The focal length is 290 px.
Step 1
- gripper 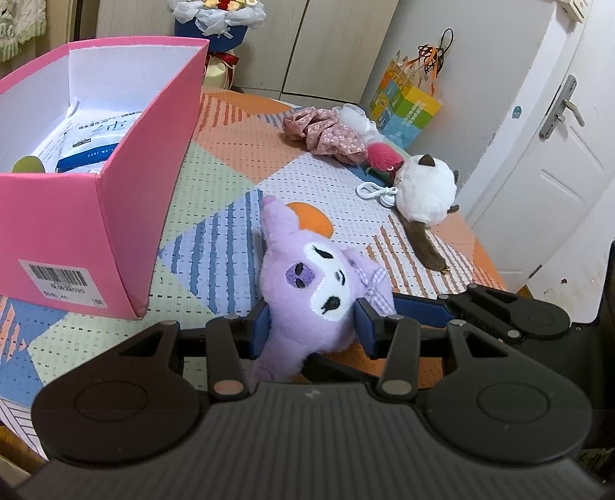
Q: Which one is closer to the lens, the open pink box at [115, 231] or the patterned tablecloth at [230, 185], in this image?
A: The open pink box
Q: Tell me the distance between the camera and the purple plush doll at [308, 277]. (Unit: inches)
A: 5.7 inches
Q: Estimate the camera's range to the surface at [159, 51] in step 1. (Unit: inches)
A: 9.8 inches
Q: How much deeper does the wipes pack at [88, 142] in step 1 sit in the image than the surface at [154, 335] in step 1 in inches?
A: 4.8 inches
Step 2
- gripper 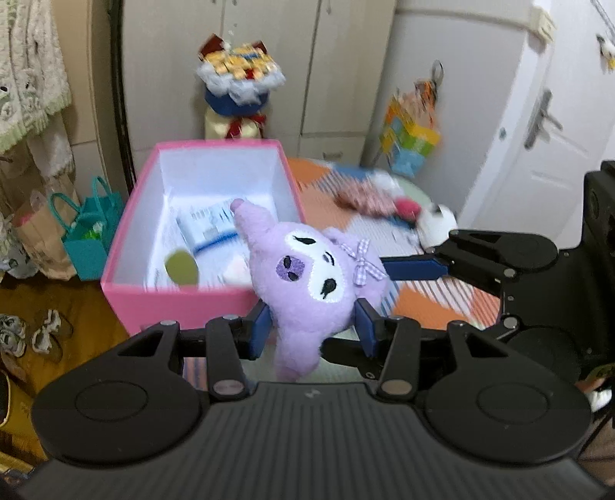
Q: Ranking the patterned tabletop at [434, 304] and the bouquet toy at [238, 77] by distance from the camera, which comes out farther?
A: The bouquet toy
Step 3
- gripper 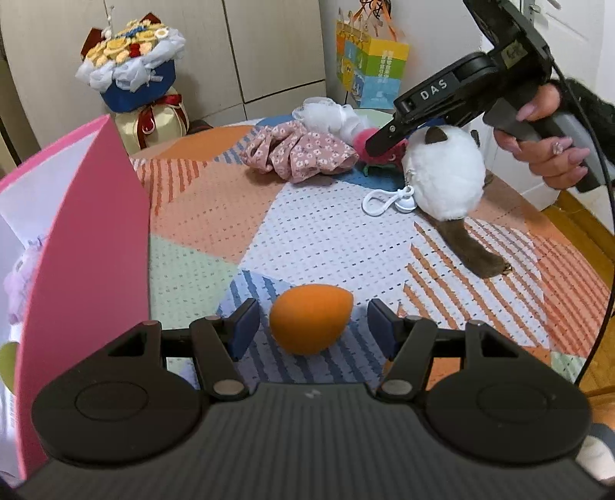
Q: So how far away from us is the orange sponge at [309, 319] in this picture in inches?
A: 5.8 inches
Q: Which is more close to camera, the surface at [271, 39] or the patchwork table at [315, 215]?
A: The patchwork table at [315, 215]
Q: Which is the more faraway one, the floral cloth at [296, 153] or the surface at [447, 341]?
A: The floral cloth at [296, 153]
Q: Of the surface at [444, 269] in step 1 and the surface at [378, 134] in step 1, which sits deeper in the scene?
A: The surface at [378, 134] in step 1
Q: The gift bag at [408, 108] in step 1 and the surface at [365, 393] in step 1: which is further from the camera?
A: The gift bag at [408, 108] in step 1
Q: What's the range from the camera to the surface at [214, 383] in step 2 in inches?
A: 2.4 inches
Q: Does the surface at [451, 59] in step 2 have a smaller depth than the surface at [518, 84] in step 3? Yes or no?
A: No
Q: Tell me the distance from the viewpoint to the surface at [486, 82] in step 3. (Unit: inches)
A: 5.8 inches
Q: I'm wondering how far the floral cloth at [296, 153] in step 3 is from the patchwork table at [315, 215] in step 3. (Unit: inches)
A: 2.2 inches
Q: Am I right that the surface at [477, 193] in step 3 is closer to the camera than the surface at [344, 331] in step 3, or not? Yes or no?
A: No
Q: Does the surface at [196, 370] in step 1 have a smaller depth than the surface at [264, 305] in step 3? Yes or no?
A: Yes
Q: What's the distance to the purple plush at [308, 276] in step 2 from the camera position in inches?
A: 5.6 inches
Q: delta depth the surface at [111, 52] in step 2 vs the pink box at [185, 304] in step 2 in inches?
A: 10.9 inches
